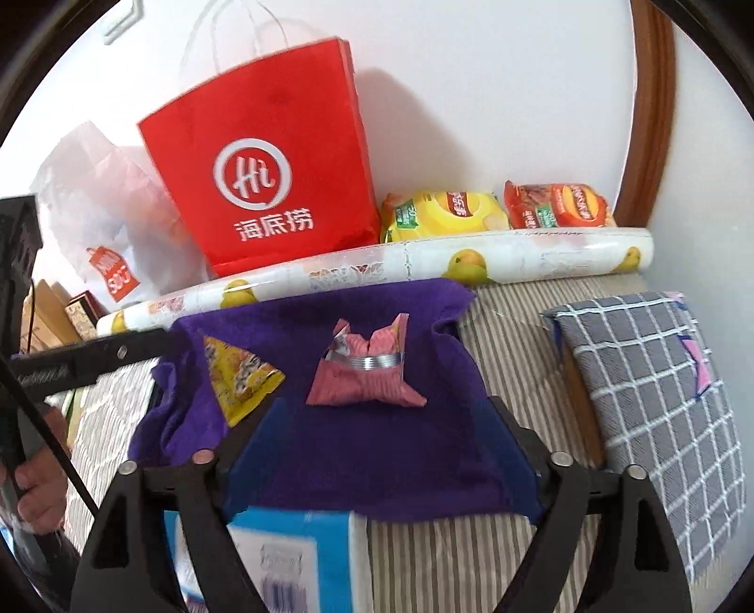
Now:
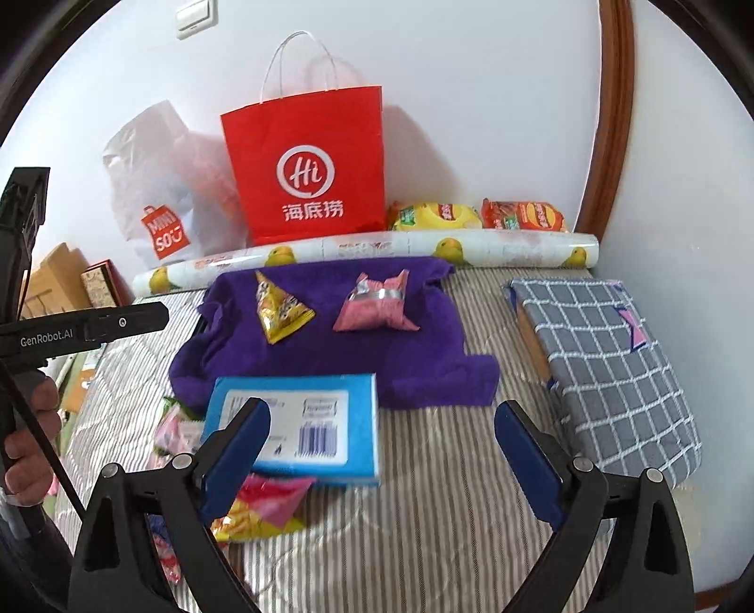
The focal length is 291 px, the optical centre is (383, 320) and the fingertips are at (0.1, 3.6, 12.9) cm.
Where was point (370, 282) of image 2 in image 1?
[351, 339]
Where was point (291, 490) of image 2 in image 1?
out of view
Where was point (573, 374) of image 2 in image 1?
[634, 460]
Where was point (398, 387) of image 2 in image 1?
[398, 503]
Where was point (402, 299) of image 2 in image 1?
[400, 363]
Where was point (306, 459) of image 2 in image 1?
out of view
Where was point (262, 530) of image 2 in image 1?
out of view
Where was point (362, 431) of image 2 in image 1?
[338, 595]
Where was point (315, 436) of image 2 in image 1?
[279, 594]
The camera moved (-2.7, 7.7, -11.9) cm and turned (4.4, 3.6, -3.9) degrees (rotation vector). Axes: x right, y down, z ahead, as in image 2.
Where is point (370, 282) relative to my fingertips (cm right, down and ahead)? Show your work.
Same point in image 1: (351, 339)
Lens distortion: small
With the camera's turn undone = (351, 339) rotated by (-4.4, -3.6, 3.9) degrees = (330, 359)
Shift in y = 359 - 282 = 77 px
Pixels from centre = 359 - 320 = 39 px
Depth = (focal length * move down - pixels from centre * move ahead) / shift = (291 * 7.7 - 39 * (-11.9)) / 77 = (2240.7 - (-464.1)) / 77 = 2704.8 / 77 = 35.1 cm
Right of the camera = (x - centre x) * depth / focal length = (370 - 383) * 35.1 / 291 = -1.6 cm
Down from the camera = (y - centre y) * depth / focal length = (282 - 320) * 35.1 / 291 = -4.6 cm
Offset = (right, down, depth) - fingertips = (-1.6, -4.6, 35.1) - (0.1, 3.6, 12.9) = (-1.7, -8.2, 22.2) cm
Would the fingertips close on that exact spot? no
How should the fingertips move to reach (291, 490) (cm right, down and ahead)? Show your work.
Same point in image 1: out of view, so can't triangulate
Depth: about 18.5 cm
Right of the camera: about -6.9 cm
Down from the camera: about 12.8 cm
Offset = (right, down, depth) - fingertips = (-6.9, 12.8, 18.5) - (0.1, 3.6, 12.9) = (-7.0, 9.2, 5.6) cm
Would the fingertips close on that exact spot? no
